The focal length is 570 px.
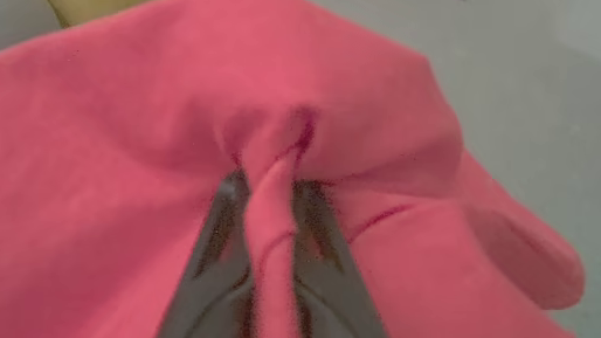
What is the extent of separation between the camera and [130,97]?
4.25 inches

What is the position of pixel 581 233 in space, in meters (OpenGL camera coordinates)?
(0.167, -0.038, -0.350)

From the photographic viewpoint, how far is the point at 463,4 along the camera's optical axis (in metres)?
0.603

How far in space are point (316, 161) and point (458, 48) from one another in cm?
44.5

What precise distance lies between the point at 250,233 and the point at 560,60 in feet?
1.712

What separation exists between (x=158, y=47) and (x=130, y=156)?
0.87 inches

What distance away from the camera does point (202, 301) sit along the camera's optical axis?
0.076 m

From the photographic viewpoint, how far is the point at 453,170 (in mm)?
119

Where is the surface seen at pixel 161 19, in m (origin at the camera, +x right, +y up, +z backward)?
(-0.026, 0.028, -0.106)

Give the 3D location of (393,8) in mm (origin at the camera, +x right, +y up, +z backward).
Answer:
(90, 156, -555)

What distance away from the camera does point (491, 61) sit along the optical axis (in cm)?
50.0

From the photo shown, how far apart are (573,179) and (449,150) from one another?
311 millimetres

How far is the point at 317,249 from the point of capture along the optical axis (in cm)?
9.0

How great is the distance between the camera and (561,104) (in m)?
0.466

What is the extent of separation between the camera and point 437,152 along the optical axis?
115 millimetres

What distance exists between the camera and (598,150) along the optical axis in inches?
16.70
